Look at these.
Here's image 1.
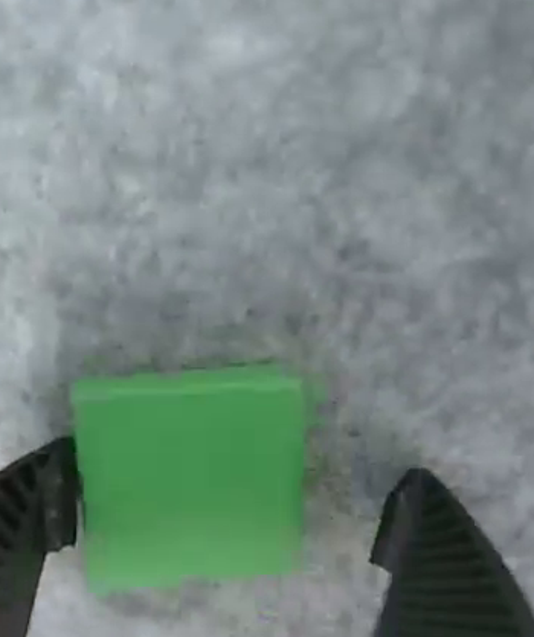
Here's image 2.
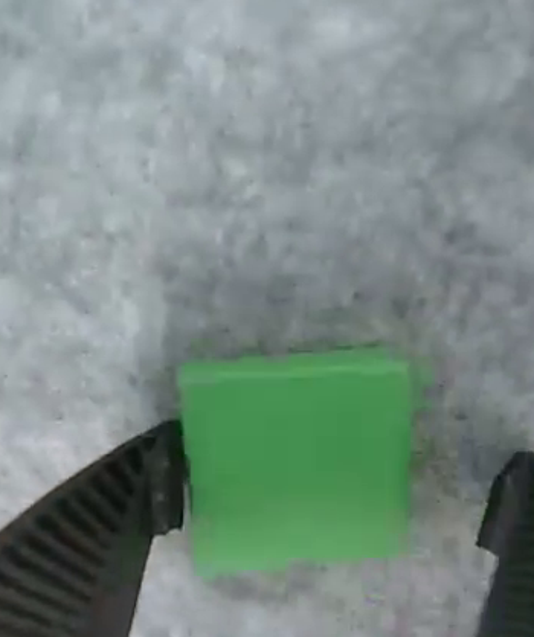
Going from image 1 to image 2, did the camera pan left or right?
left
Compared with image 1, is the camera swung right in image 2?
no
